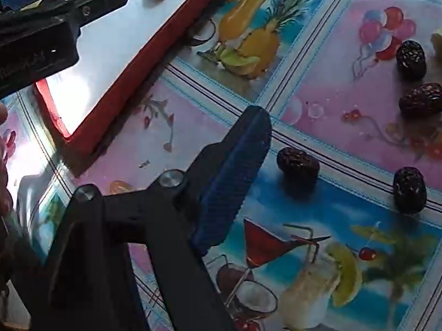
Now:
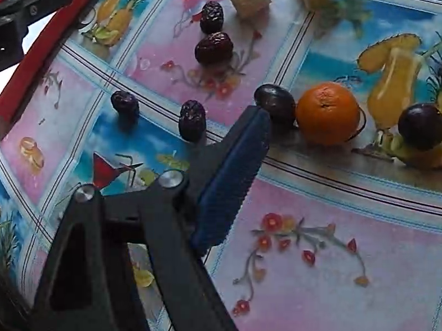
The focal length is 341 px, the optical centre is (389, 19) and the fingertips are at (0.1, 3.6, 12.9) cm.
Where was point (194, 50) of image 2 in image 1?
[398, 101]
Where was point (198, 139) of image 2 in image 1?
[419, 210]
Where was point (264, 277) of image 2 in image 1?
out of view
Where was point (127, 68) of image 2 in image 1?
[286, 112]
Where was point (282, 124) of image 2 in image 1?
out of view
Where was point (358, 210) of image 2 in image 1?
out of view
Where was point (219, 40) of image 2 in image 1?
[436, 93]
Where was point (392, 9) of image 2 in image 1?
out of view
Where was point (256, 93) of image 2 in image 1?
out of view
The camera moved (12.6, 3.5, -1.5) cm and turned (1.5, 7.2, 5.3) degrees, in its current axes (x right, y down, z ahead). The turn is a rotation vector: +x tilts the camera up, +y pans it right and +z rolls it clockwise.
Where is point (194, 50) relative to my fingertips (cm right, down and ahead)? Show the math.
Match in image 1: (398, 101)
Lens distortion: too large to triangulate
Depth ≈ 21.6 cm
Right of the camera ≈ -14.1 cm
Down from the camera ≈ 2.2 cm
Offset = (right, down, depth) - fingertips = (-14.1, 2.2, 21.6) - (0.1, 3.6, 12.9) = (-14.2, -1.4, 8.7) cm
Between the fingers? no
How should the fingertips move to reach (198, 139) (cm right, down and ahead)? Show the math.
Match in image 1: (419, 210)
Lens distortion: too large to triangulate
Depth ≈ 18.3 cm
Right of the camera ≈ -12.2 cm
Down from the camera ≈ 7.7 cm
Offset = (right, down, depth) - fingertips = (-12.2, 7.7, 18.3) - (0.1, 3.6, 12.9) = (-12.3, 4.1, 5.4) cm
Between the fingers? no
